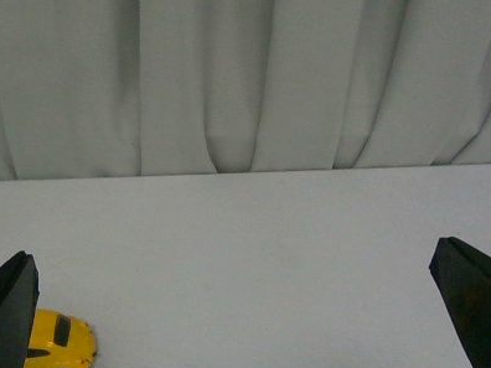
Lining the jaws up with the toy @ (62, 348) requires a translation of eighty-six millimetres to the left and two hundred twenty-six millimetres down.
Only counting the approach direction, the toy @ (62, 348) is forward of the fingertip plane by one hundred fifty millimetres.
